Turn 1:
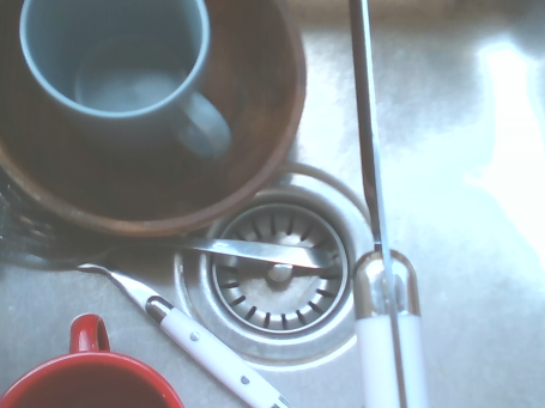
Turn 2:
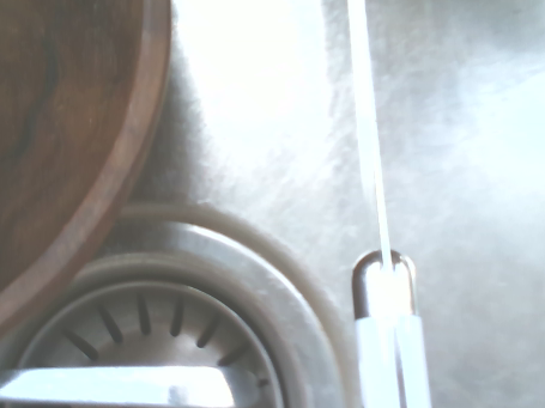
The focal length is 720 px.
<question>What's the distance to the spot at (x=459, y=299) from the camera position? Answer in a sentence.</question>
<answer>The spot at (x=459, y=299) has a depth from the camera of 20.6 centimeters.</answer>
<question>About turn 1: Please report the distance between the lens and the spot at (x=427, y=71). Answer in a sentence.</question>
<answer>The spot at (x=427, y=71) appears at a camera distance of 41.1 centimeters.</answer>
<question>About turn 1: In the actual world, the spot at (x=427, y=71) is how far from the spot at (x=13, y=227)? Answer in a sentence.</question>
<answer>The distance from the spot at (x=427, y=71) to the spot at (x=13, y=227) is 23.9 centimeters.</answer>
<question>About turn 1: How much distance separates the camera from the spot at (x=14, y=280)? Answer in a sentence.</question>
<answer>Along the camera's viewing axis, the spot at (x=14, y=280) is 36.5 centimeters out.</answer>
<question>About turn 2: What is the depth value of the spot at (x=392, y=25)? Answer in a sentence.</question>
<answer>The depth of the spot at (x=392, y=25) is 22.4 centimeters.</answer>
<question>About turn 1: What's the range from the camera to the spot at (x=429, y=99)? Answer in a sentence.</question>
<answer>Relative to the camera, the spot at (x=429, y=99) sits at a depth of 40.8 centimeters.</answer>
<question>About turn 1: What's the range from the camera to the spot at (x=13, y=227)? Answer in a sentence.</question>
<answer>Looking through the camera, the spot at (x=13, y=227) is about 36.9 centimeters away.</answer>
